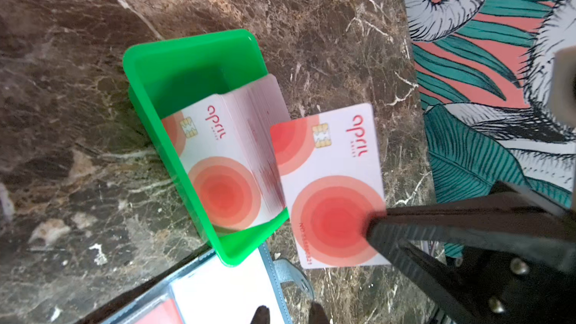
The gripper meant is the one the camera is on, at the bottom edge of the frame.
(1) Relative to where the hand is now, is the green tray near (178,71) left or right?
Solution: left
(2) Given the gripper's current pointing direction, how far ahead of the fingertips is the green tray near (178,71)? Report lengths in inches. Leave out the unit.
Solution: 5.0
